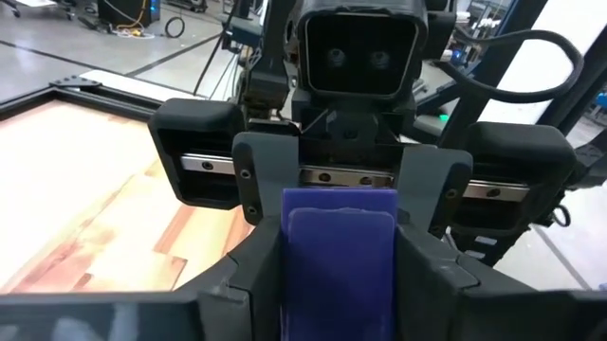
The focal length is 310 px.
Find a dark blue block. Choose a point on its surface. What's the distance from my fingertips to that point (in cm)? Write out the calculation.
Where the fingertips would meet: pixel (334, 227), depth ≈ 11.0 cm
Dark blue block: pixel (338, 249), depth ≈ 8.5 cm
Ahead = object depth - fingertip depth = 8.5 - 11.0 = -2.5 cm
Right of the fingertips ≈ -0.1 cm
Down from the fingertips ≈ 0.2 cm
Total distance = sqrt(ahead^2 + right^2 + down^2) = sqrt((-2.5)^2 + (-0.1)^2 + 0.2^2) = 2.5 cm
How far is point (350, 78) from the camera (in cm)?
13.3
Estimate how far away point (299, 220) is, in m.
0.087
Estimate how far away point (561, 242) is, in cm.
226.7
